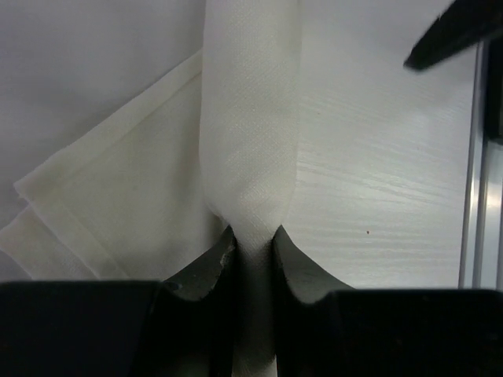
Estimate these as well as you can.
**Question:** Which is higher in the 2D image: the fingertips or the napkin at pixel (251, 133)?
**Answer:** The napkin at pixel (251, 133).

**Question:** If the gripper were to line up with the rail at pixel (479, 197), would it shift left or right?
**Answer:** Right.

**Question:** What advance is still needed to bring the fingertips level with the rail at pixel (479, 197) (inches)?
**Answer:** 2.5in.

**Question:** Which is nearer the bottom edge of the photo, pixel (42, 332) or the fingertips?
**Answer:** Pixel (42, 332).

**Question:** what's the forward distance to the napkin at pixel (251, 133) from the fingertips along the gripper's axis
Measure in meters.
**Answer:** 0.017m.

